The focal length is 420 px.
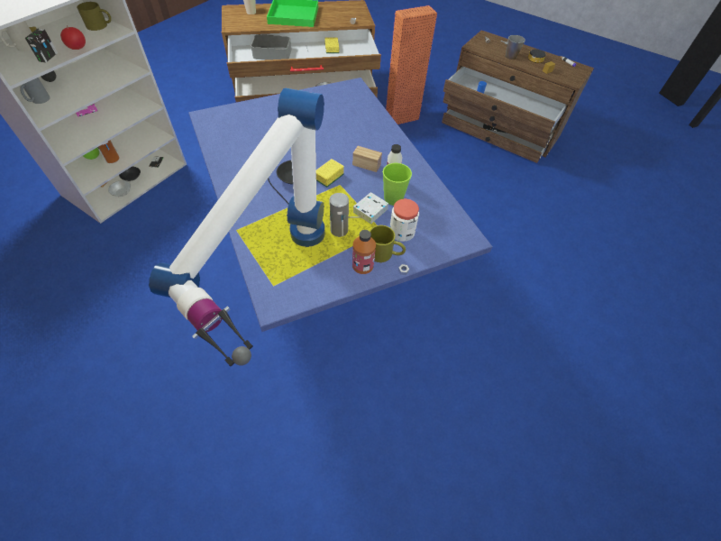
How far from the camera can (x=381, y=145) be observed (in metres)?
1.499

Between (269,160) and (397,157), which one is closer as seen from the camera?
(269,160)

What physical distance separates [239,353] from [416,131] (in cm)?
205.7

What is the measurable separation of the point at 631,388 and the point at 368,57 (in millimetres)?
1922

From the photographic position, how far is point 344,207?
1146mm

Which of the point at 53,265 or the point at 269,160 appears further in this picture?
the point at 53,265

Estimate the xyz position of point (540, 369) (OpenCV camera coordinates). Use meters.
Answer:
(0.720, 0.395, 1.681)

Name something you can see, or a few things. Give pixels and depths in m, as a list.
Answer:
- ball (241, 355): 0.867 m
- mug (385, 237): 1.207 m
- jar (405, 219): 1.164 m
- block (367, 159): 1.385 m

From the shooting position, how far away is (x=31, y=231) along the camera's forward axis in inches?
78.33

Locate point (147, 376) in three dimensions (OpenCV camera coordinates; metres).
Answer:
(-0.813, 0.404, 1.602)

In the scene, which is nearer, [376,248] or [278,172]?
[376,248]

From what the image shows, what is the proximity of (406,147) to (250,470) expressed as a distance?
4.076 feet

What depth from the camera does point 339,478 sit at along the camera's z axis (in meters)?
1.422

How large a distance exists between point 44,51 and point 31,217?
0.851m

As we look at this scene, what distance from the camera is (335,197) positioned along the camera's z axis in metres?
1.149

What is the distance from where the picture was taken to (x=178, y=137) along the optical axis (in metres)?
2.433

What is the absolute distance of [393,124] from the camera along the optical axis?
1572 mm

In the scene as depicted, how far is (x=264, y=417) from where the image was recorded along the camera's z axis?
1531 mm
